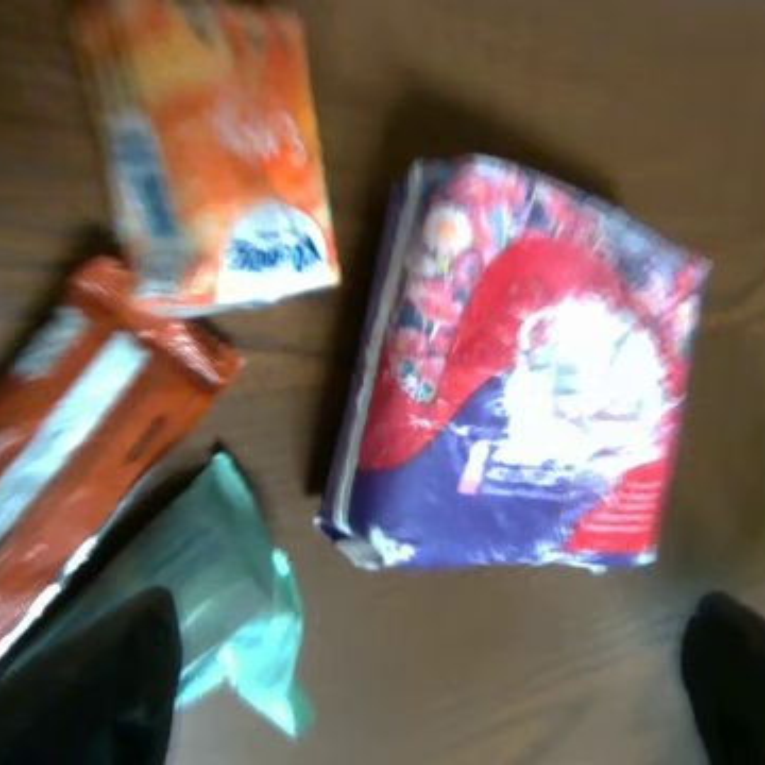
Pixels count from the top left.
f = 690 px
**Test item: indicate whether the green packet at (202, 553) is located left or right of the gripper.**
The answer is left.

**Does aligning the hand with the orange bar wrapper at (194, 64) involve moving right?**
No

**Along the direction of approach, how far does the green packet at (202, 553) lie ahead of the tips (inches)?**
Close to 3.0 in.

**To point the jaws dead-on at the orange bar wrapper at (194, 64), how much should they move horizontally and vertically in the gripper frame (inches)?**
Go 2.1 in to the left and 2.7 in up.

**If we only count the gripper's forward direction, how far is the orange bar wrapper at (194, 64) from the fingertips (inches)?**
Close to 4.1 in.

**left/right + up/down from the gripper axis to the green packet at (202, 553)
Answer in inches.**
To line the gripper up with the green packet at (202, 553) in its own frame, it should move 2.4 in to the left and 2.0 in down.

